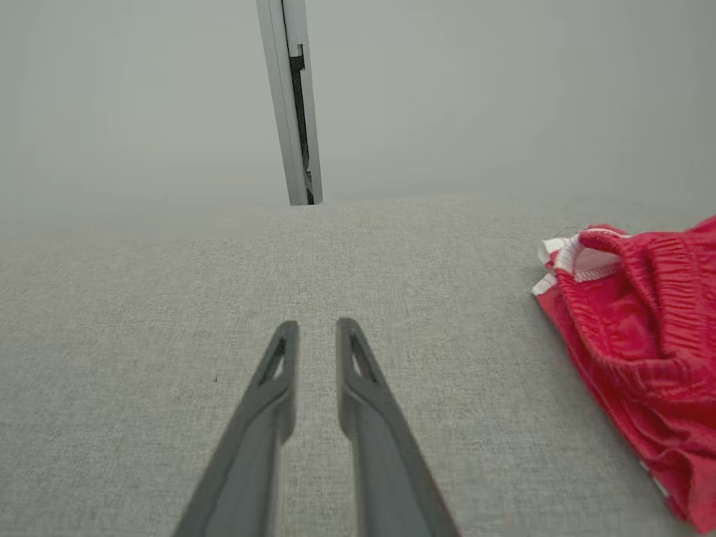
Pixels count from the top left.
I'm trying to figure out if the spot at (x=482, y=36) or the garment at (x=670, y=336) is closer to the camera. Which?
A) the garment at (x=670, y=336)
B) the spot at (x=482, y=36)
A) the garment at (x=670, y=336)
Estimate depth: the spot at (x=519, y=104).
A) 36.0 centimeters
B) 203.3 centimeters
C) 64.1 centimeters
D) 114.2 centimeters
C) 64.1 centimeters
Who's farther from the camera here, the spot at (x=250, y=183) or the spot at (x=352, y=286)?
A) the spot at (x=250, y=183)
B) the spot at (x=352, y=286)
A) the spot at (x=250, y=183)
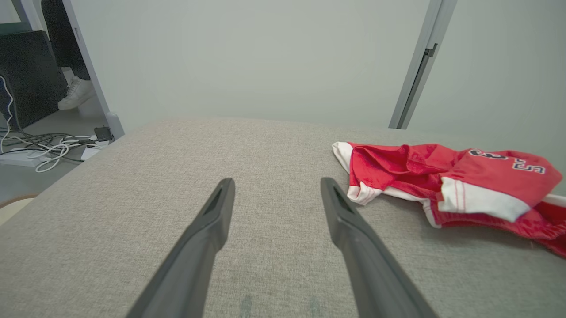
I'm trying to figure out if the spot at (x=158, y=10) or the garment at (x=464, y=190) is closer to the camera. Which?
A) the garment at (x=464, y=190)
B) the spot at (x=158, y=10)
A) the garment at (x=464, y=190)
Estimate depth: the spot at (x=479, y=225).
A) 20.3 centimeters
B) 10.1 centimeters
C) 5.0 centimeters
A) 20.3 centimeters
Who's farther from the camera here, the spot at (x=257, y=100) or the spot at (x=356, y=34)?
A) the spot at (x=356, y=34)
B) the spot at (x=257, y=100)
B) the spot at (x=257, y=100)
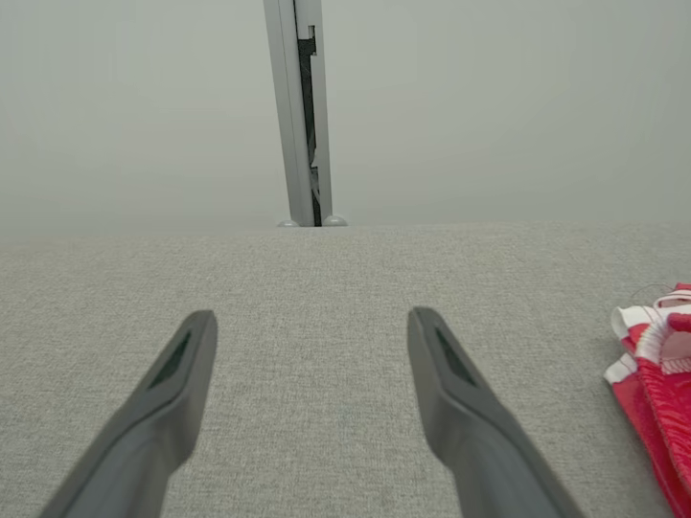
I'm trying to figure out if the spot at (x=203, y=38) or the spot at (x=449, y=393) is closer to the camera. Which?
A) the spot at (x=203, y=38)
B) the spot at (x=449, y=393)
B) the spot at (x=449, y=393)
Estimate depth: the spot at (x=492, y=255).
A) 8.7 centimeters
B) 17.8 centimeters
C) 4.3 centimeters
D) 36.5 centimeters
D) 36.5 centimeters
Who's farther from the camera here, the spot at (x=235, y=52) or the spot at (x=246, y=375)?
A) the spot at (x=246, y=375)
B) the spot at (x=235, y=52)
B) the spot at (x=235, y=52)
